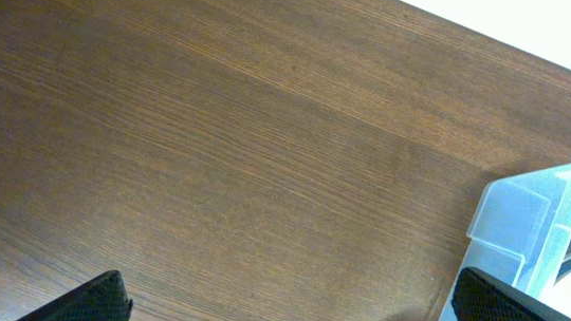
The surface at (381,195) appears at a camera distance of three hundred seventy millimetres.
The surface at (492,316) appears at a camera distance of seventy-seven millimetres.
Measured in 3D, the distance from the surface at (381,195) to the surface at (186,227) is two hundred ten millimetres.
